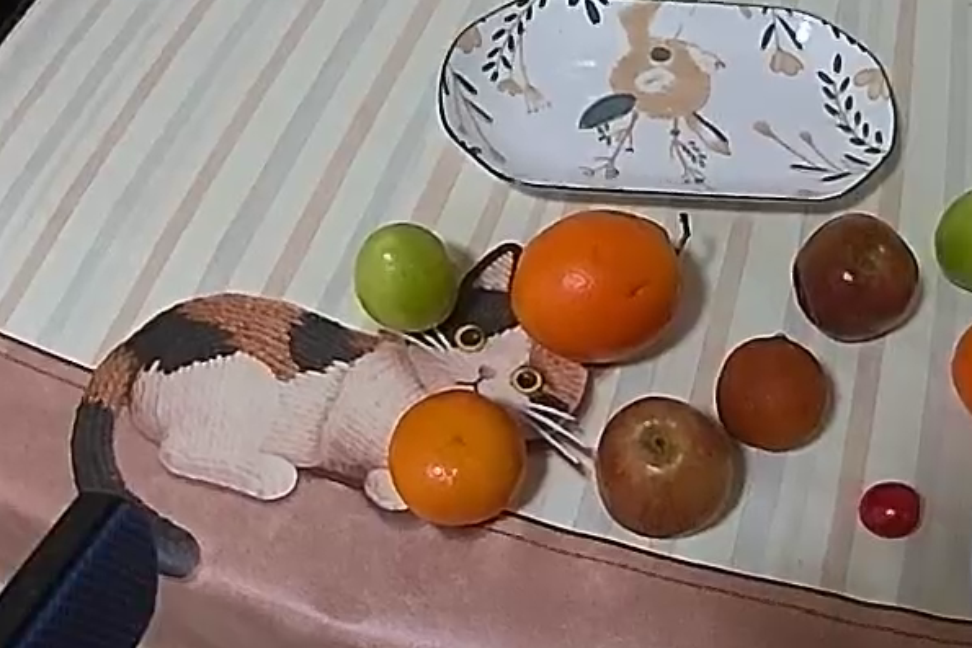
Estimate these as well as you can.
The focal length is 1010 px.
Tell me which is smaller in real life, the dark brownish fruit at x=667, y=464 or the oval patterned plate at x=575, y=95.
the dark brownish fruit
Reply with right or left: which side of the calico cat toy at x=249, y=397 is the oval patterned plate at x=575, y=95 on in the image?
right
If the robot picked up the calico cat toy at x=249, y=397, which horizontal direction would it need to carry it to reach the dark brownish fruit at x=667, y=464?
right
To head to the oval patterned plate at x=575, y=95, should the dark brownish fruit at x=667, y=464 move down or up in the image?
up
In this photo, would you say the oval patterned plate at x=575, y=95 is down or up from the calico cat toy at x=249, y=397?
up
